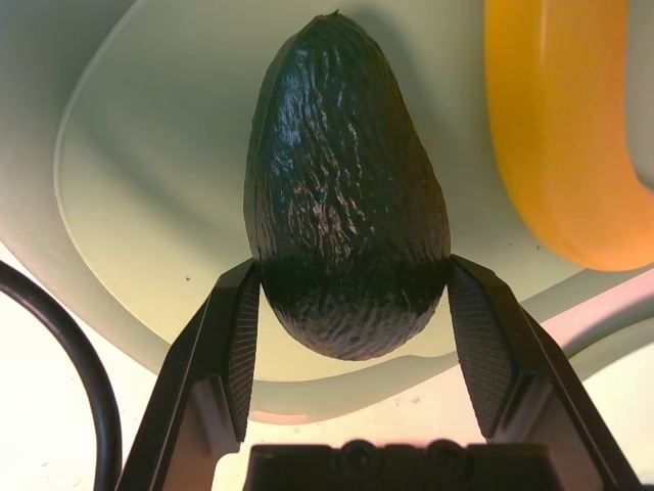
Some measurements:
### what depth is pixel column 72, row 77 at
124 mm

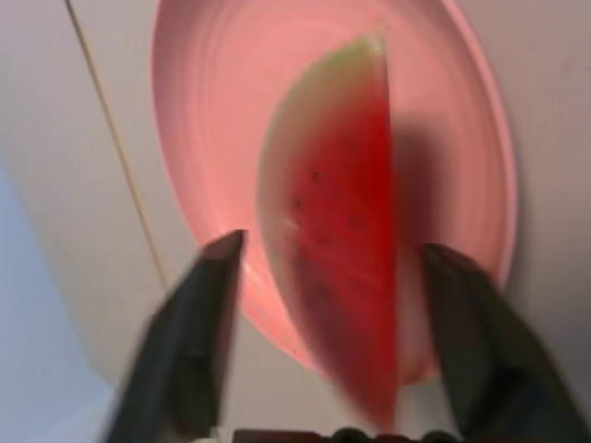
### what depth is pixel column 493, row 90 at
119 mm

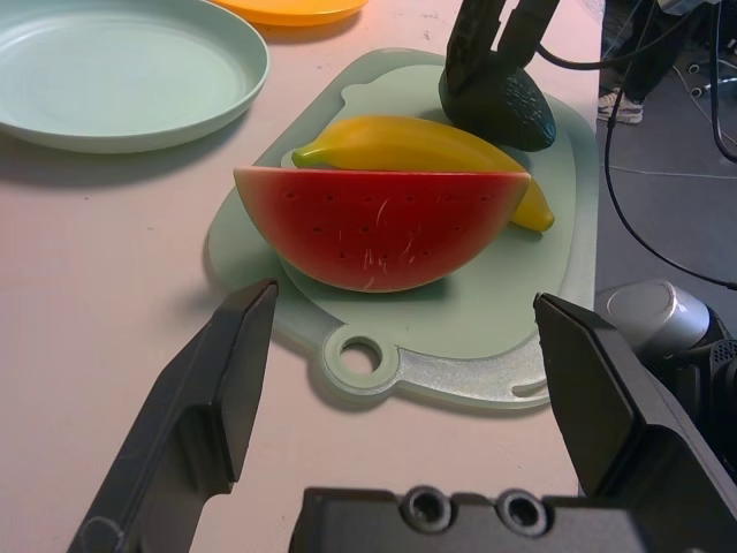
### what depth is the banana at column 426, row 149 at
288 mm

